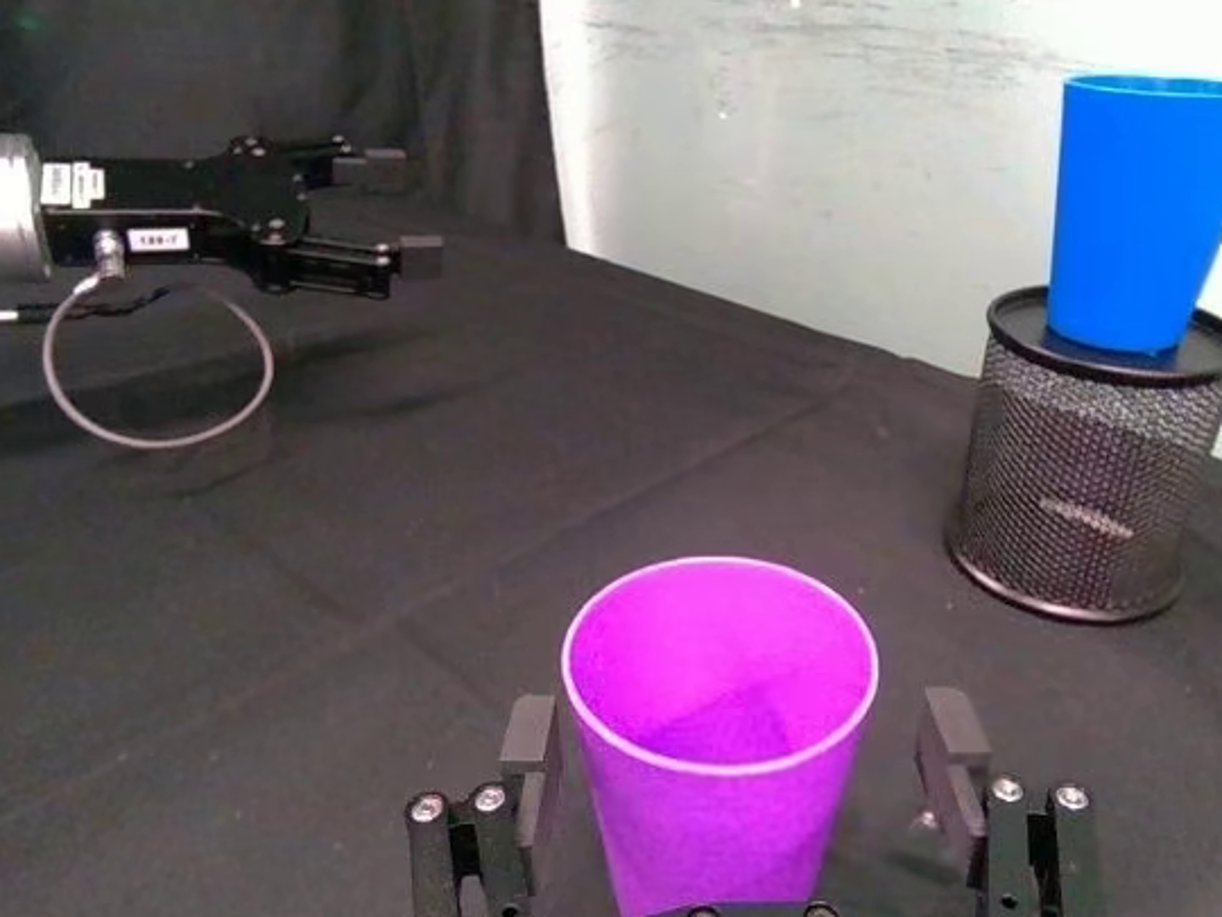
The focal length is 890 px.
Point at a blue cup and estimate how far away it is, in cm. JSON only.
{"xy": [1157, 152], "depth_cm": 26.0}
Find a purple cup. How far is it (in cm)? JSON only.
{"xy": [718, 675], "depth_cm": 21.3}
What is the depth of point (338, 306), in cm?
59.9
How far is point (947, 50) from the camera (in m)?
0.75
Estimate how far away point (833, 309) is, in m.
0.92
